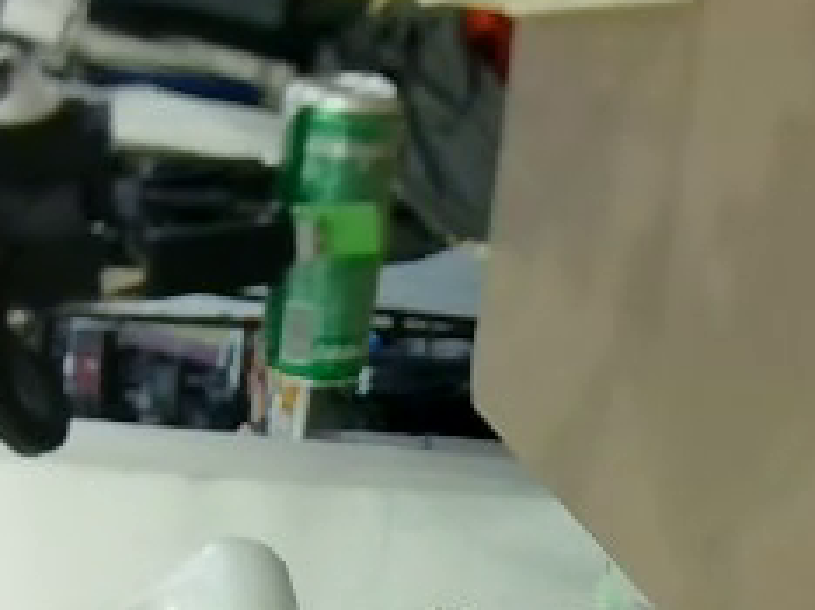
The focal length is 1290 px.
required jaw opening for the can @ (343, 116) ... 1.6 inches
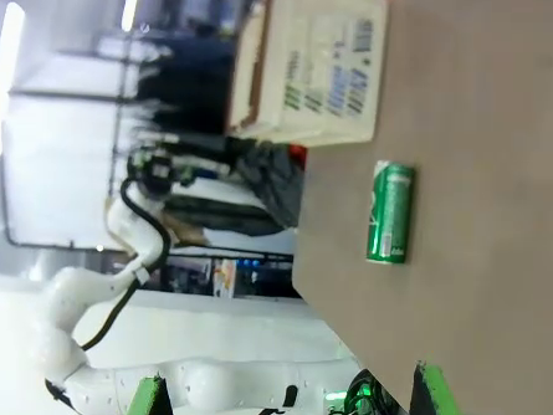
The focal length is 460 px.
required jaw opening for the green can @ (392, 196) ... 2.1 inches
